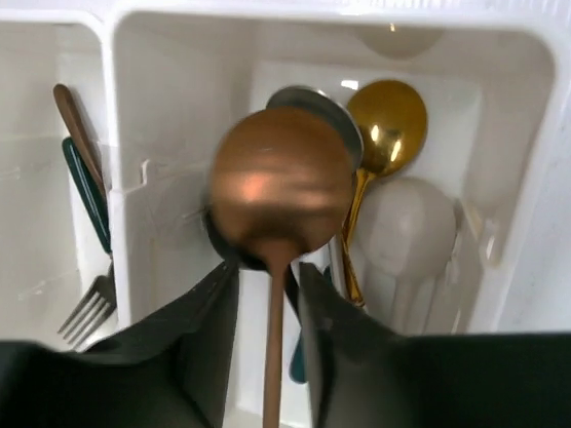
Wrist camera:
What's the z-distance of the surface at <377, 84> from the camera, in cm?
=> 18.5cm.
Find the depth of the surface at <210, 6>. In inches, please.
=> Around 4.7in.
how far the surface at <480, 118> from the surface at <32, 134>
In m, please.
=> Just about 0.266m.
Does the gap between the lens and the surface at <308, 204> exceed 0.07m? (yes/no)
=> yes
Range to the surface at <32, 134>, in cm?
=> Looks like 26.1cm.
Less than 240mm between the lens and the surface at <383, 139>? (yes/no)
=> yes
